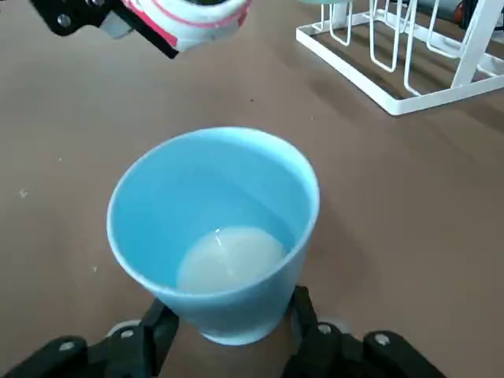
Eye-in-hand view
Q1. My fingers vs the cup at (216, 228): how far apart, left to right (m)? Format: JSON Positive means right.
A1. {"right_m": -0.011}

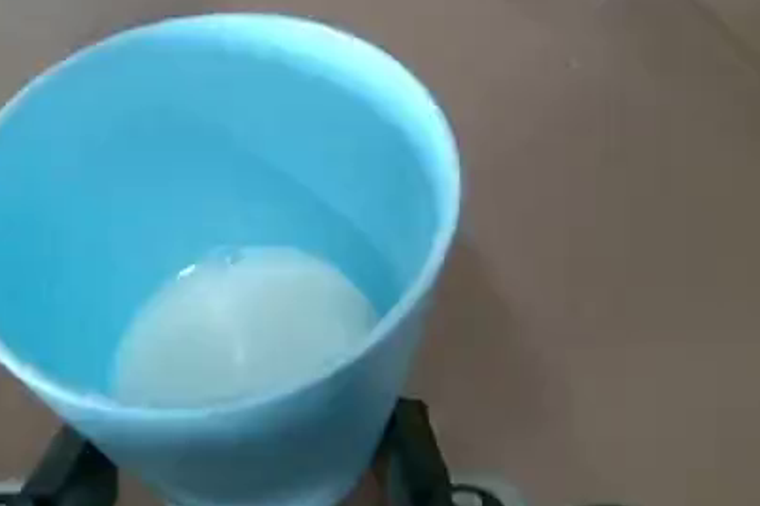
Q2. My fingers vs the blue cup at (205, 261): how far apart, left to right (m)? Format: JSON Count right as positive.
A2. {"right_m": -0.012}

